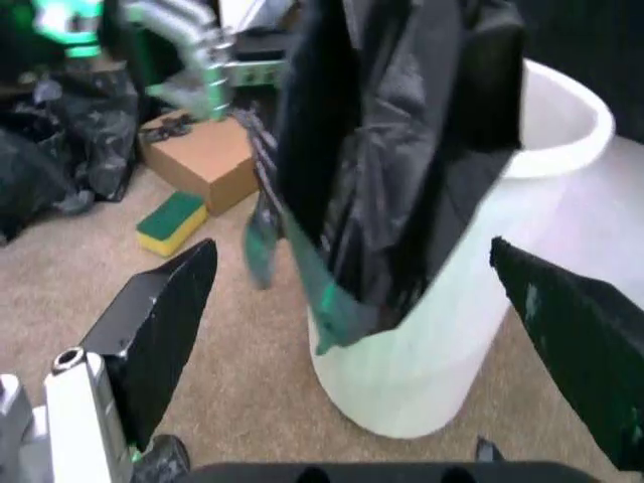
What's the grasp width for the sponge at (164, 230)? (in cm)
roughly 7.3 cm

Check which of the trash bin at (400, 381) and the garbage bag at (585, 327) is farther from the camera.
the trash bin

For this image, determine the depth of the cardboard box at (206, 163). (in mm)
roughly 634 mm

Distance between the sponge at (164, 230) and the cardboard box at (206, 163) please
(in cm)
roughly 13.9 cm

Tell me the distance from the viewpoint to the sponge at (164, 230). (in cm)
roughly 54.6 cm

